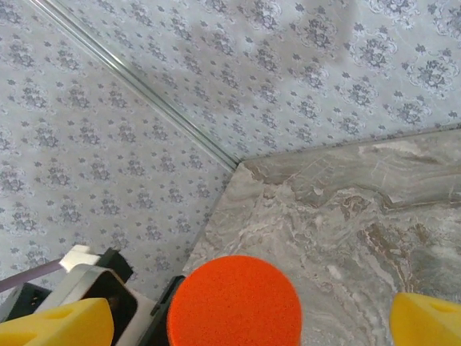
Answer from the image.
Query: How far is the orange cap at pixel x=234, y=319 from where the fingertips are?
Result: 23 mm
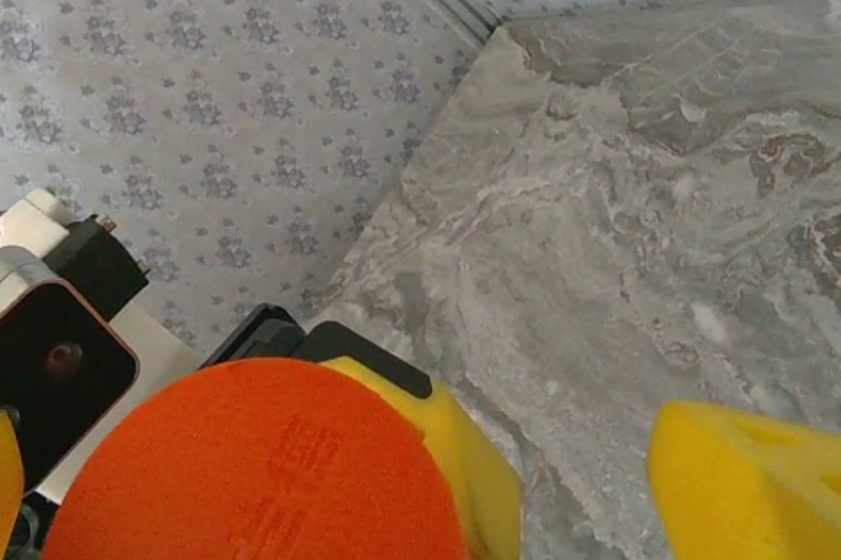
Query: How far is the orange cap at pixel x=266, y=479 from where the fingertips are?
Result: 17 mm
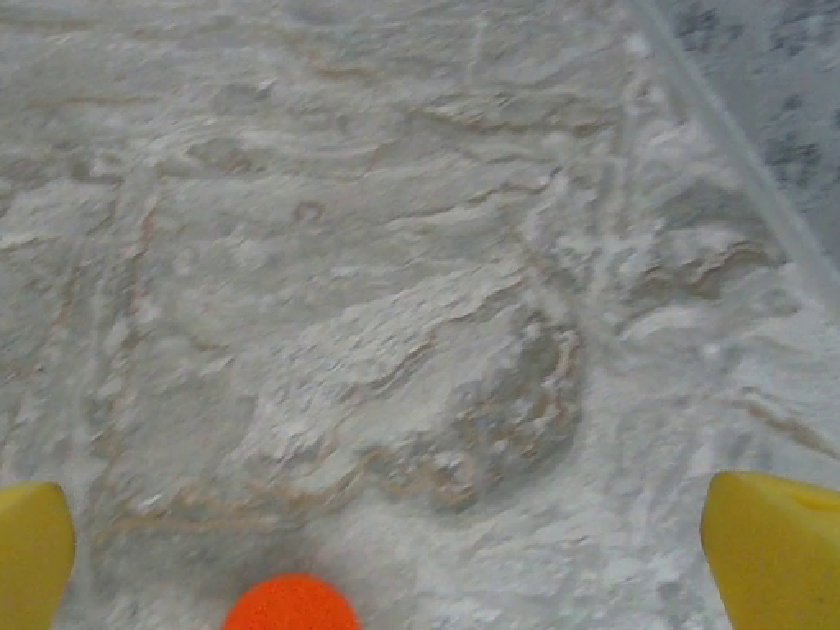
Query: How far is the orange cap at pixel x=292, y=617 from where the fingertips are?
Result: 160 mm
